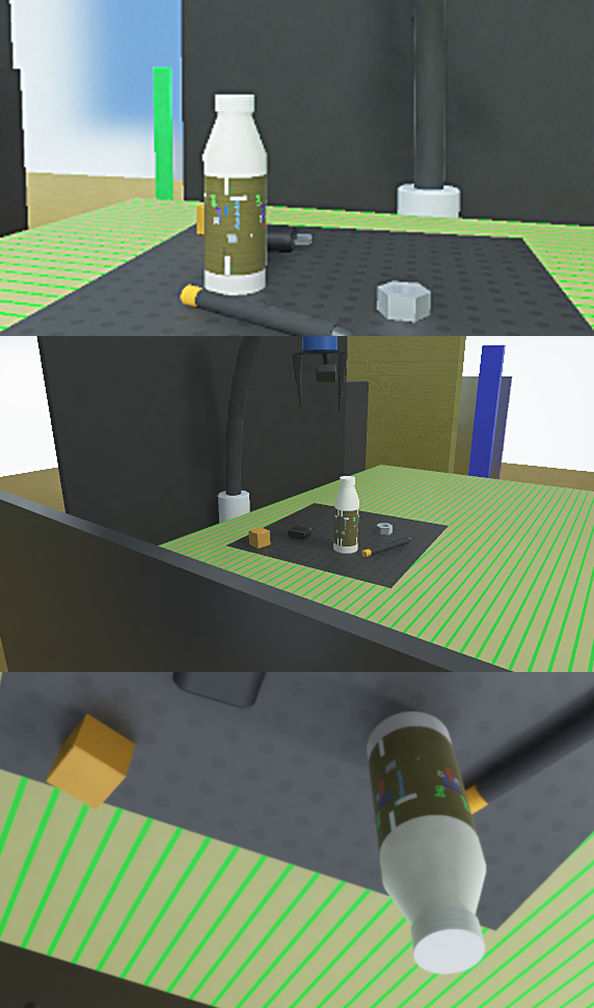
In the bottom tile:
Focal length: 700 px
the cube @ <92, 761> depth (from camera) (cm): 37.9
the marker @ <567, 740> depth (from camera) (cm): 39.1
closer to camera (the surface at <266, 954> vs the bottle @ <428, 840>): bottle @ <428, 840>
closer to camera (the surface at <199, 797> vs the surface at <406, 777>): surface at <406, 777>
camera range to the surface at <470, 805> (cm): 42.2
